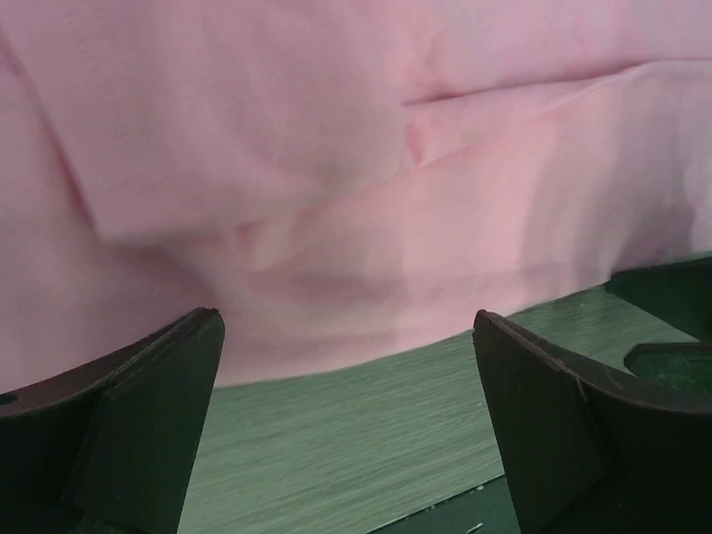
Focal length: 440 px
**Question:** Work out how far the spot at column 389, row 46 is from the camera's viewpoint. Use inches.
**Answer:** Approximately 6.6 in

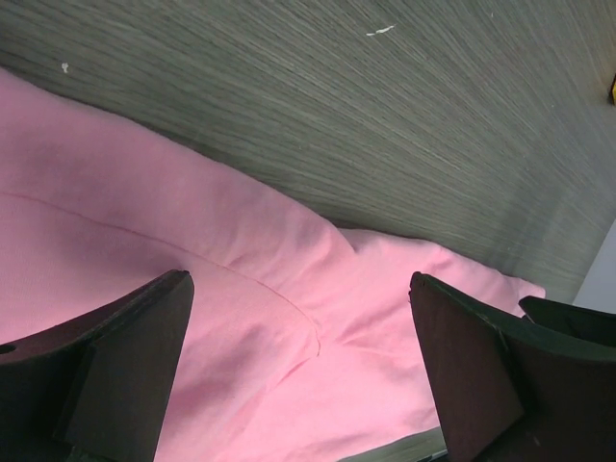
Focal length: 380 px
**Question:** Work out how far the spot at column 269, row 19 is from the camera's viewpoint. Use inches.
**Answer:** Approximately 6.8 in

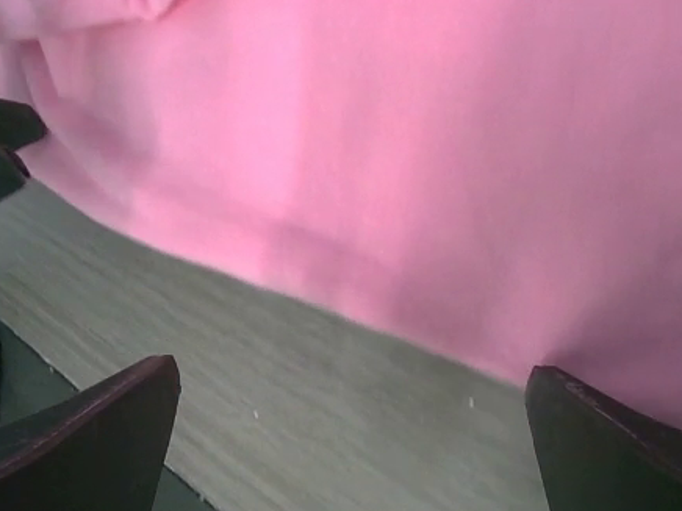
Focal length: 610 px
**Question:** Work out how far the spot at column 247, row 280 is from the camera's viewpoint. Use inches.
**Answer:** Approximately 8.5 in

